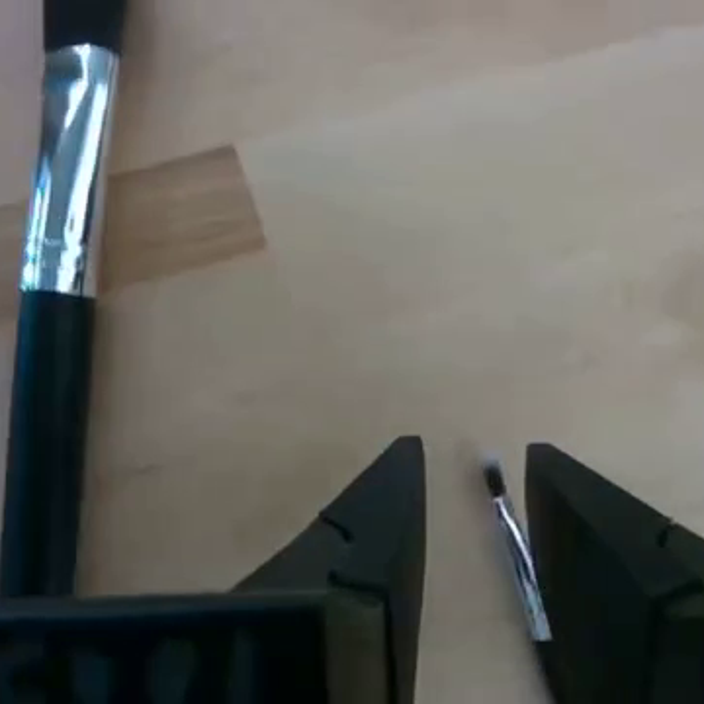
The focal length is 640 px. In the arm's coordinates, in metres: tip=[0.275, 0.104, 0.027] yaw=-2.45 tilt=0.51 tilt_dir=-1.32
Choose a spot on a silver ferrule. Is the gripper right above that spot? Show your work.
Silver ferrule: pixel (79, 79)
Spot straight below the gripper: (441, 460)
Gap right in the picture ≈ -0.075 m
Gap up in the picture ≈ 0.075 m
Picture right, in the arm's axes = (cos(yaw), sin(yaw)) = (cos(-2.45), sin(-2.45)) = (-0.770, -0.638)
Picture up, in the arm's axes = (-sin(yaw), cos(yaw)) = (0.638, -0.770)
Move = gap right × picture right + gap up × picture up = -0.075 × (-0.770, -0.638) + 0.075 × (0.638, -0.770) = (0.106, -0.010) m
New position = tip + move = (0.275, 0.104) + (0.106, -0.010) = (0.381, 0.094) m
Length of the move = √(0.106² + (-0.010)²) = 0.106 m
Lined up (within 0.02 m)? 0.106 ≥ 0.02, so no
